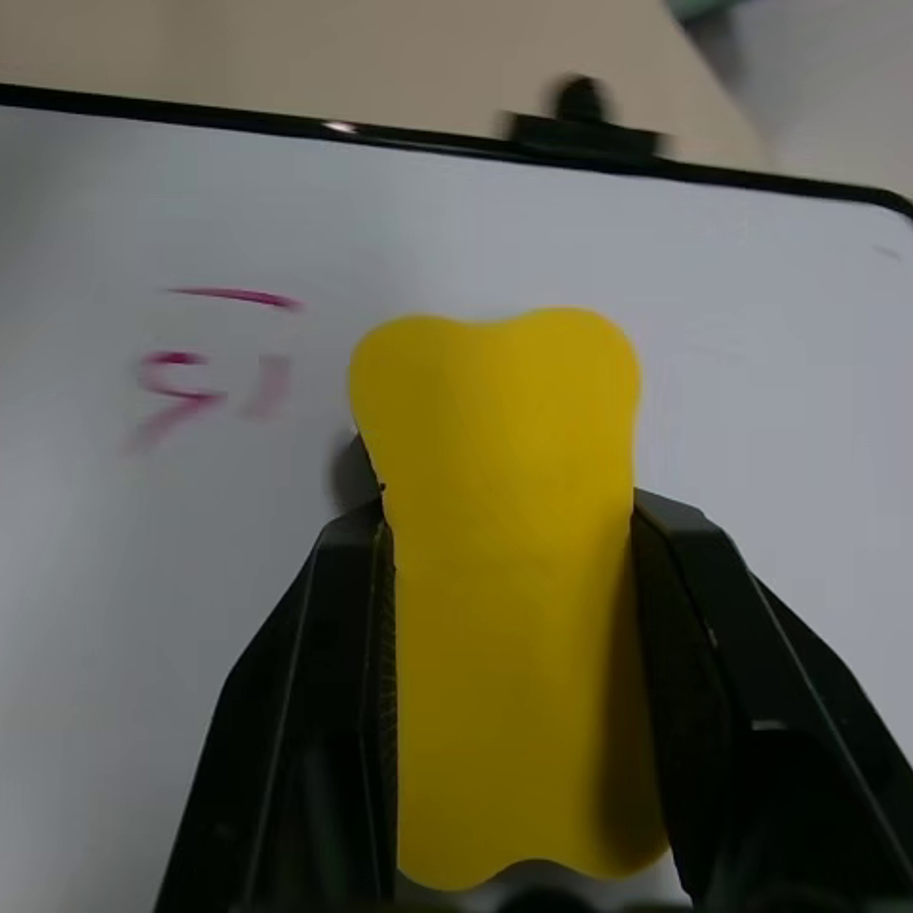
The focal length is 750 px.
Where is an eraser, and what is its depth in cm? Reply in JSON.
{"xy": [501, 571], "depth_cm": 8.9}
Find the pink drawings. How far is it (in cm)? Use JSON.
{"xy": [212, 373], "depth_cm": 10.9}
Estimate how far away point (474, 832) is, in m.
0.082
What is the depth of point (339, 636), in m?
0.069
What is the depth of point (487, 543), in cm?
9.0
